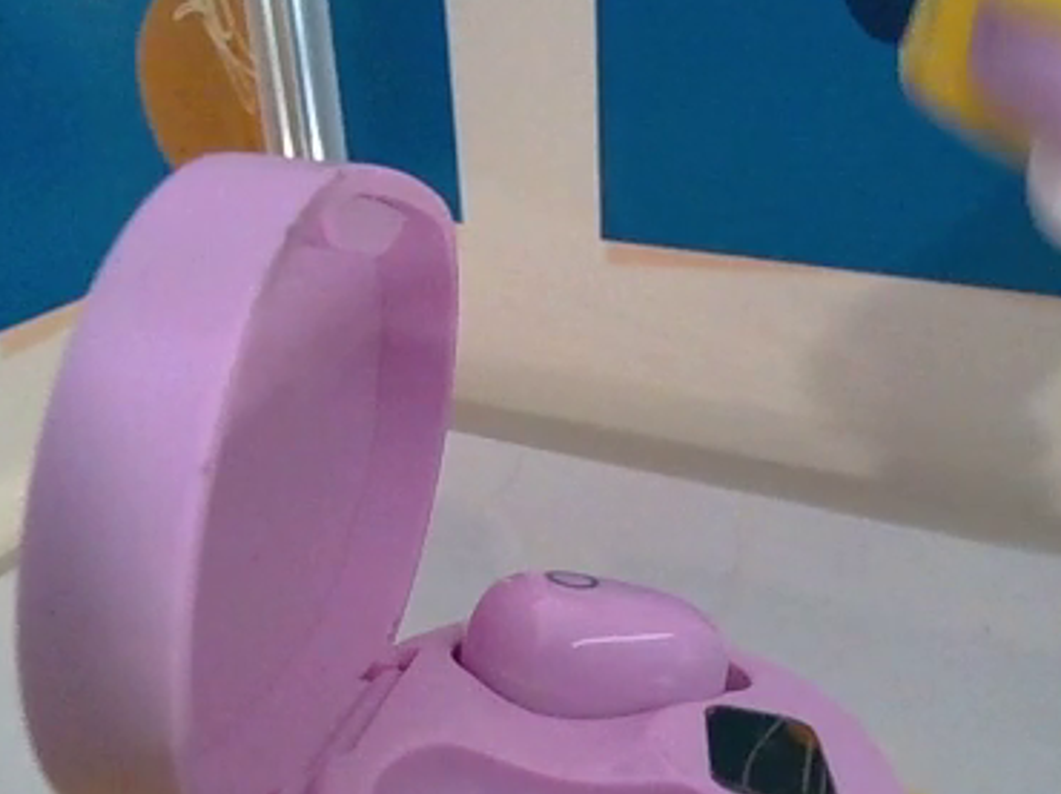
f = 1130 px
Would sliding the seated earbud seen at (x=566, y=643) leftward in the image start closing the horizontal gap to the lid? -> yes
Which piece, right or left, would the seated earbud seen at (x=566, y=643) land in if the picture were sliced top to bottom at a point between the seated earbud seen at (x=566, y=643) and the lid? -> right
